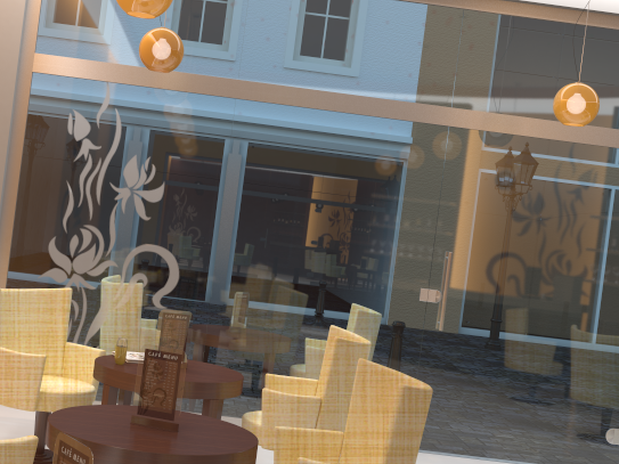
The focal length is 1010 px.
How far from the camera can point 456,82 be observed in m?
7.80

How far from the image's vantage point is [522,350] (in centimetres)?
787

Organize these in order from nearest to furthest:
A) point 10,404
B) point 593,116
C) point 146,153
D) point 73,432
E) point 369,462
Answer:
1. point 73,432
2. point 369,462
3. point 10,404
4. point 593,116
5. point 146,153

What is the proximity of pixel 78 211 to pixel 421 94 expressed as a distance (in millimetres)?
2750

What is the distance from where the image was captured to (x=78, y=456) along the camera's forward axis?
2.28 meters

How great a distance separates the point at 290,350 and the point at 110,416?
139 inches

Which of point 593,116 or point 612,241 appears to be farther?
point 612,241

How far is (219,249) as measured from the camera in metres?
7.62

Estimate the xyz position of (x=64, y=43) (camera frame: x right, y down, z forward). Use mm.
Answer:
(-1841, -1414, 7493)

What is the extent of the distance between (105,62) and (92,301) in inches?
71.1

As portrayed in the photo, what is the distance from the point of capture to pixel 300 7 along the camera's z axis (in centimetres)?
767

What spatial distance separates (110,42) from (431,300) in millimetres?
3121

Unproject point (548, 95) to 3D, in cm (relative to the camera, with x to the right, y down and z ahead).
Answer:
(182, -105, 786)

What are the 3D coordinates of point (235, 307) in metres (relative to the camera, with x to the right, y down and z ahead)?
(-0.56, 0.57, 7.64)

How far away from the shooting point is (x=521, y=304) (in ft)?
25.8

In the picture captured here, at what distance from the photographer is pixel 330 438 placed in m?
4.60

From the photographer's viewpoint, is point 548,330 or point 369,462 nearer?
point 369,462

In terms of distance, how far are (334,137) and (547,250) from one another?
185 centimetres

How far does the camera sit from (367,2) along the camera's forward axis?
7.72 metres

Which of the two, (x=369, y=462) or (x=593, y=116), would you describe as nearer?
(x=369, y=462)

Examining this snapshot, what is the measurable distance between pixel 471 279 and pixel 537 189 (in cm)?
86

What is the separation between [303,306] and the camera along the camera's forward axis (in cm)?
769

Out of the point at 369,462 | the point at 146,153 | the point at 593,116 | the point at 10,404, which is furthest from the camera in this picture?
the point at 146,153
